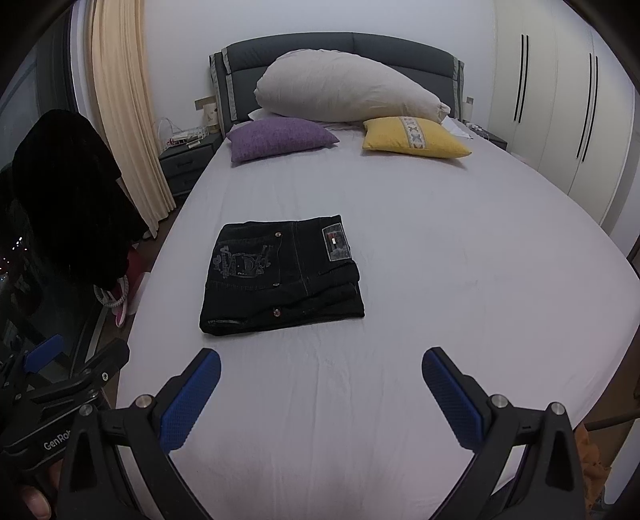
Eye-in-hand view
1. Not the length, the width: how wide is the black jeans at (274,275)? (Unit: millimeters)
About 263 mm across.
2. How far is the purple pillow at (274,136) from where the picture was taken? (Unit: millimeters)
I'd say 856 mm.
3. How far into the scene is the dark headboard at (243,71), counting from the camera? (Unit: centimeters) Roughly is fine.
Somewhere near 126 cm.
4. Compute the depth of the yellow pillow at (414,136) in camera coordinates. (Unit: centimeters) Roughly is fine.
Approximately 84 cm.
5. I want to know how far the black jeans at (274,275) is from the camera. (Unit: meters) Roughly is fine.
Maybe 0.41 m.
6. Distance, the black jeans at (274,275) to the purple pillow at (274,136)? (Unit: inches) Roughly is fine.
Best guess: 28 in.
